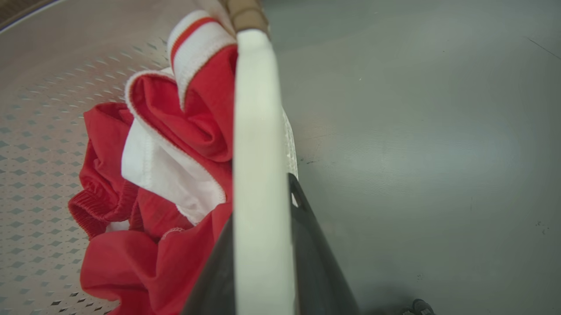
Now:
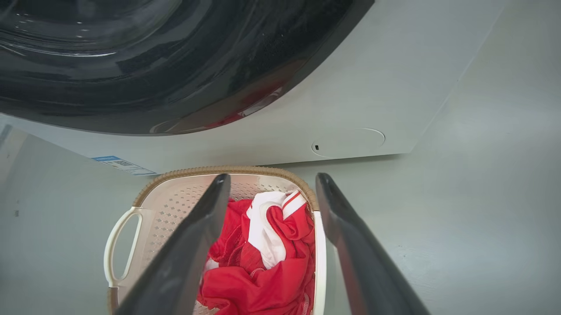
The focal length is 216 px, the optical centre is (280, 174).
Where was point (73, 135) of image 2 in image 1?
out of view
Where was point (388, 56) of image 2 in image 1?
out of view
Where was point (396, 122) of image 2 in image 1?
out of view
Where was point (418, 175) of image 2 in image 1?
out of view
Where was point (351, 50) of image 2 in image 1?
out of view
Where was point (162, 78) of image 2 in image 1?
out of view
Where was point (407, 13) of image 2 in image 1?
out of view
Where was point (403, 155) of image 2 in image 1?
out of view
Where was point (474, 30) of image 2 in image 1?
out of view
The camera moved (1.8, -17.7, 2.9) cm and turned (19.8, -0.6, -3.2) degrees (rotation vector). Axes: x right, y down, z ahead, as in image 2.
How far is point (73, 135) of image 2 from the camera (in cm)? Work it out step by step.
In image 1: out of view, so can't triangulate
Depth: about 33.8 cm
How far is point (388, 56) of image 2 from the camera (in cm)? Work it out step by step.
In image 1: out of view, so can't triangulate
Depth: about 19.8 cm
